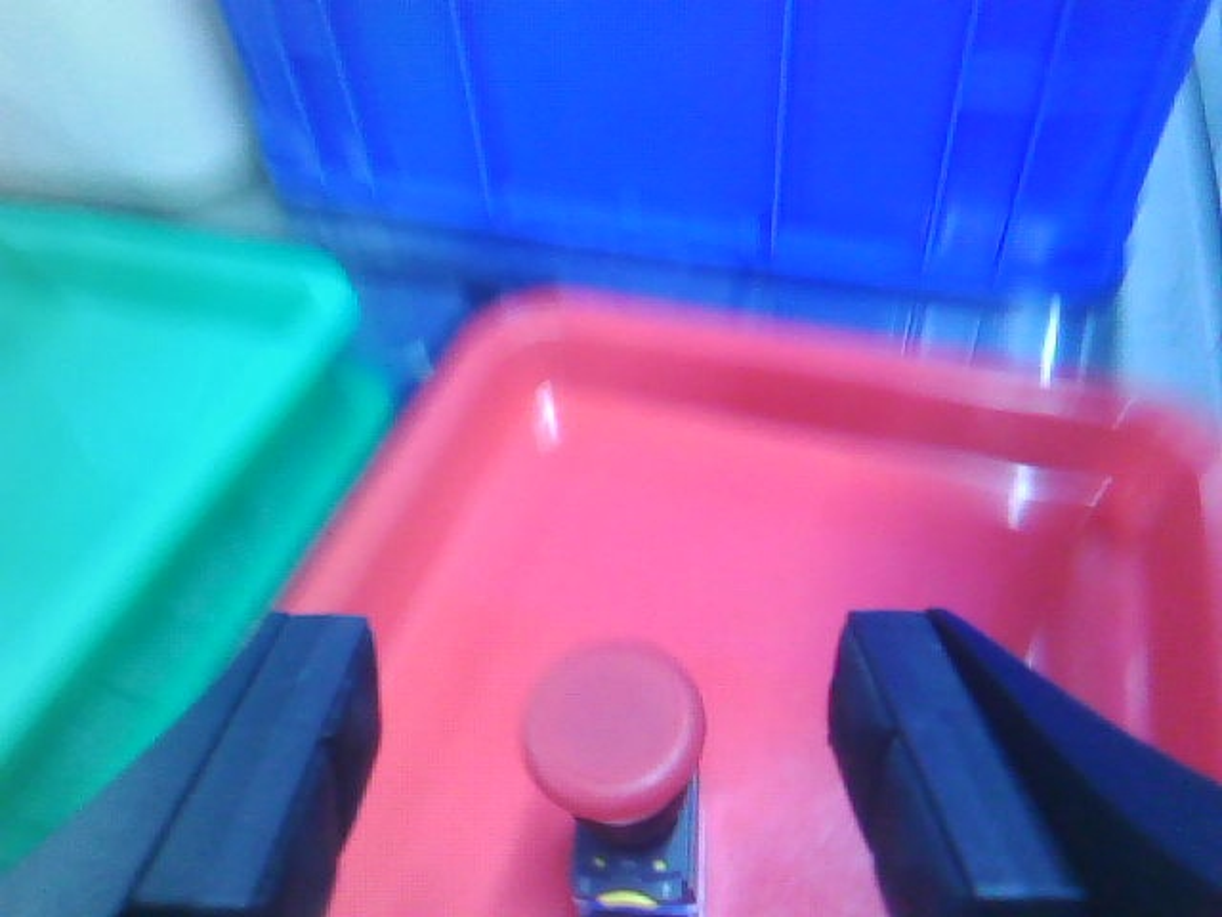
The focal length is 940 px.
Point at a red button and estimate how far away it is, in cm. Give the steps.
Location: (613, 736)
Endpoints: (591, 820), (635, 644)
Span in pixels = √((635 - 591)² + (820 - 644)²) = 181 px
Physical span ≈ 3.6 cm
Depth = focal length × physical span / span in pixels = 940 × 3.6 / 181 = 18.7 cm
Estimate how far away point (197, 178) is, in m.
0.500
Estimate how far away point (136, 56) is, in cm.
44.8
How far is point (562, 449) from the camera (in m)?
0.354
